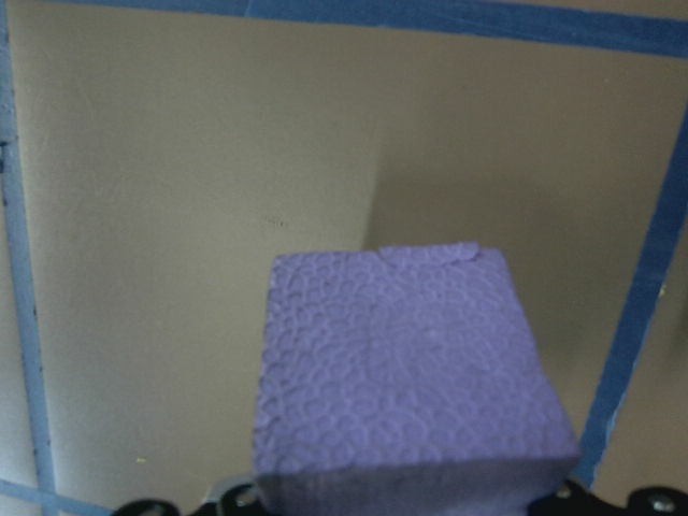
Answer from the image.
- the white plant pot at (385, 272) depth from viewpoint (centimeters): no white plant pot visible
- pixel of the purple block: (403, 371)
